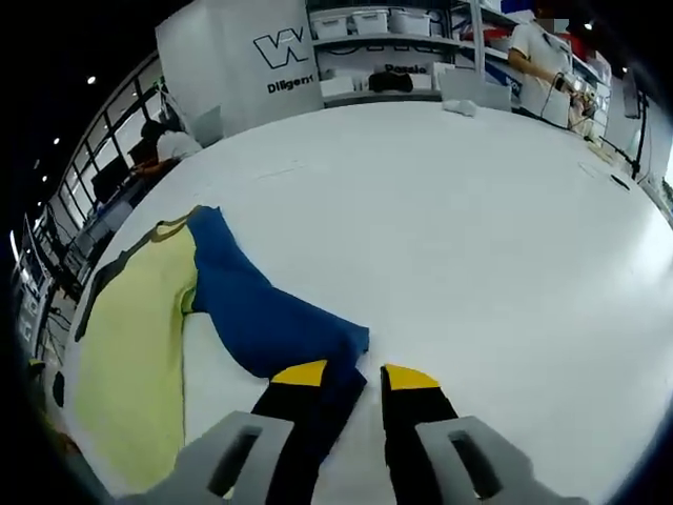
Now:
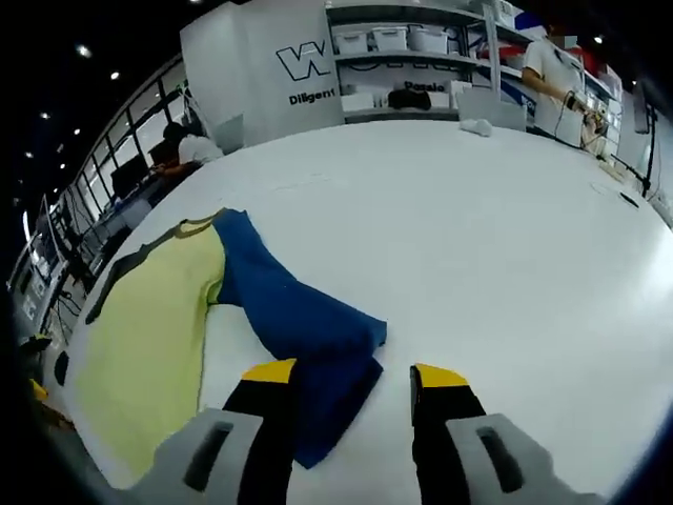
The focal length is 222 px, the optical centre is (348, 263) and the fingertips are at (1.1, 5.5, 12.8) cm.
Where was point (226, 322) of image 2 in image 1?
[202, 332]
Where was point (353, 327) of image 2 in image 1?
[329, 333]
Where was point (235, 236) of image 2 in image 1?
[208, 235]
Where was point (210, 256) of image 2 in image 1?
[184, 259]
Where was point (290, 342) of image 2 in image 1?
[266, 353]
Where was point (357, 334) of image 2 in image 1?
[333, 340]
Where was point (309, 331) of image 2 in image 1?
[285, 341]
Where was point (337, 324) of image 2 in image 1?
[312, 331]
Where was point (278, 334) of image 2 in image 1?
[253, 344]
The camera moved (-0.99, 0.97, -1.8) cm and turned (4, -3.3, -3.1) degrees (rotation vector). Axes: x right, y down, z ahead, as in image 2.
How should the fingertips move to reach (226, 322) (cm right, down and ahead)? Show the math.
Match in image 1: (202, 332)
Lens distortion: too large to triangulate
Depth: about 18.6 cm
Right of the camera: about -11.8 cm
Down from the camera: about 5.7 cm
From the fingertips = (right, down, depth) - fingertips = (-11.8, 5.7, 18.6) - (1.1, 5.5, 12.8) = (-12.9, 0.2, 5.8) cm
Between the fingers? no
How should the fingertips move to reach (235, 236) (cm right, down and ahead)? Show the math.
Match in image 1: (208, 235)
Lens distortion: too large to triangulate
Depth: about 27.5 cm
Right of the camera: about -15.7 cm
Down from the camera: about -3.8 cm
From the fingertips = (right, down, depth) - fingertips = (-15.7, -3.8, 27.5) - (1.1, 5.5, 12.8) = (-16.8, -9.3, 14.7) cm
Between the fingers? no
